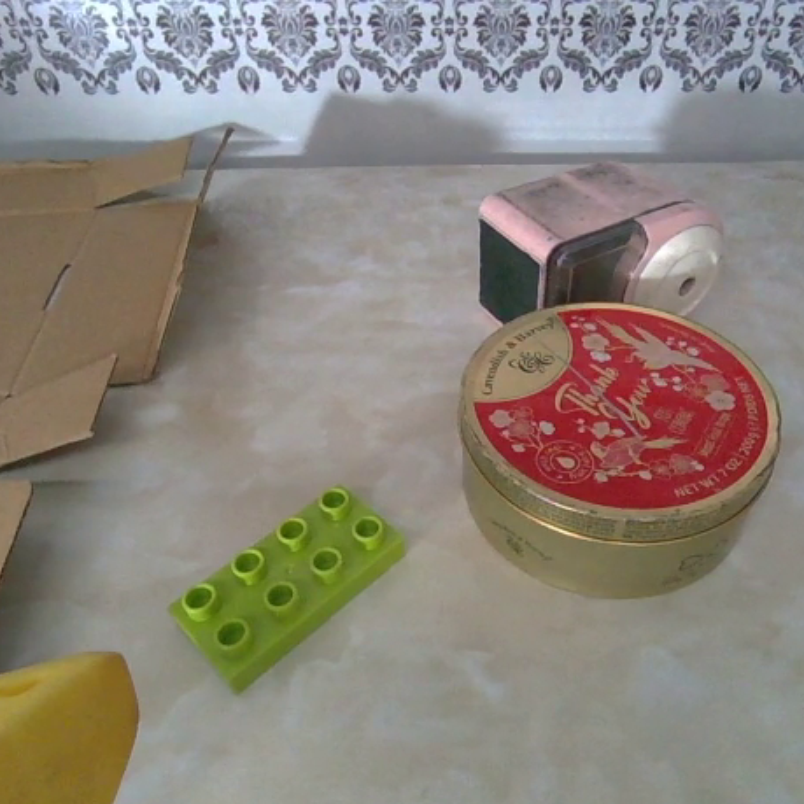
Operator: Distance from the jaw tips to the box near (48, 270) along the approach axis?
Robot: around 26.5 centimetres
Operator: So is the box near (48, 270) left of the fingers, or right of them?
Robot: left
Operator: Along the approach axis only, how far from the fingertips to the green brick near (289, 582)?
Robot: around 9.1 centimetres
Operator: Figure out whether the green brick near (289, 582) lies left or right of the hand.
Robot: left
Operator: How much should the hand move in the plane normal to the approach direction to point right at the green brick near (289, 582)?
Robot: left: 5.3 centimetres and down: 5.4 centimetres
